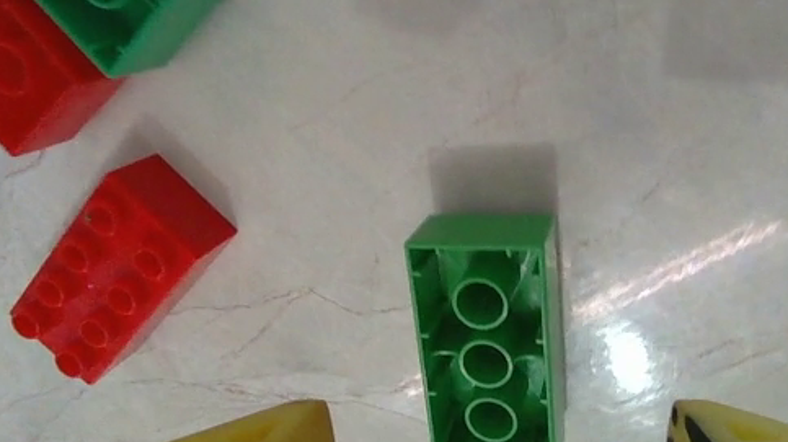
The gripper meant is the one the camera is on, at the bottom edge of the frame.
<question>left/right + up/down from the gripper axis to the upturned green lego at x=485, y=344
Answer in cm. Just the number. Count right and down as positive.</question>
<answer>[-0.3, 3.2]</answer>
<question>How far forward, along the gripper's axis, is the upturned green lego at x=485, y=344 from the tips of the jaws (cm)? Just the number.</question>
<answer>5.9</answer>
